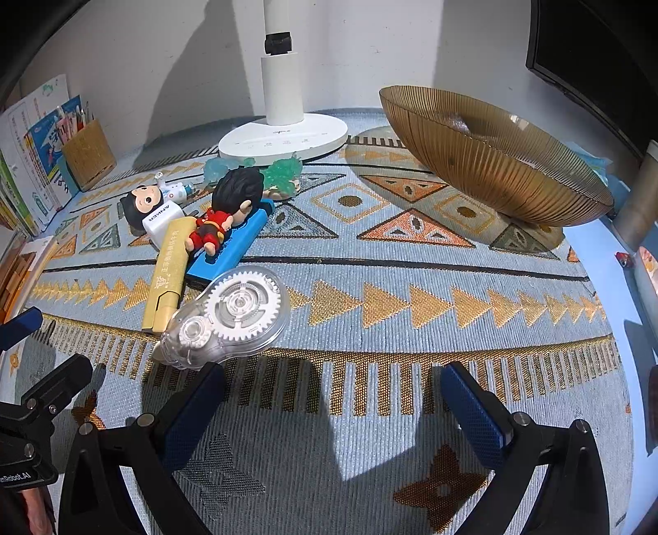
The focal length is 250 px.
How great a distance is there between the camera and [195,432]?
0.073 m

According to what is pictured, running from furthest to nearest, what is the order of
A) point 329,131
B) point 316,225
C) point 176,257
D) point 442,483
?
point 329,131 → point 316,225 → point 176,257 → point 442,483

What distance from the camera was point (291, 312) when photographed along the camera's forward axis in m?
0.132

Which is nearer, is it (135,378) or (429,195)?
(135,378)

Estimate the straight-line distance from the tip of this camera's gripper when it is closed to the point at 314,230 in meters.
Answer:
0.088

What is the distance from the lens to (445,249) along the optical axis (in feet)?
0.521

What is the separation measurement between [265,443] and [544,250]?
24.8 cm

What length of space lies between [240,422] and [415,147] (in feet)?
0.712

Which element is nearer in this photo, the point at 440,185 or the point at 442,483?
the point at 442,483

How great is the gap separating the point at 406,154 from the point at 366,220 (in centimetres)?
14.1

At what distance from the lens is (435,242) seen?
16.2cm

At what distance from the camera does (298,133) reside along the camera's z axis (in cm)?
24.3

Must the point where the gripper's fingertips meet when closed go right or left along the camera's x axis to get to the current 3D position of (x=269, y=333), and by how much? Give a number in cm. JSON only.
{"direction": "left", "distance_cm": 3.0}

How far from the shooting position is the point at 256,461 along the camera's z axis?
0.088 meters

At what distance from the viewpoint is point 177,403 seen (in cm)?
7.1

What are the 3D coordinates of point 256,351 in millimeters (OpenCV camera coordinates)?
(-36, 28, 115)

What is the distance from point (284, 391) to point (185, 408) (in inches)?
1.88

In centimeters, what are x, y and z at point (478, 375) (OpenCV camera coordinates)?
(7.4, 4.3, 10.8)

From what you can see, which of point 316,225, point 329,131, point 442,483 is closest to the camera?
point 442,483

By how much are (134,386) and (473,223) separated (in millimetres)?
260

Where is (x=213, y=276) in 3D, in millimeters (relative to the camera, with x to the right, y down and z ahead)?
(-66, -8, 132)

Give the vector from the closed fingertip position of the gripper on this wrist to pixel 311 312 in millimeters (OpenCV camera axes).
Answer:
(-11, -26, 3)

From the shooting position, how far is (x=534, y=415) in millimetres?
91

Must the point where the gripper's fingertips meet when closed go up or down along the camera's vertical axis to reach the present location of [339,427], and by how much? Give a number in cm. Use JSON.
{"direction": "down", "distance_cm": 2.2}

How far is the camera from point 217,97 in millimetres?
285

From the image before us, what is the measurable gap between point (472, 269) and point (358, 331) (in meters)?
0.090
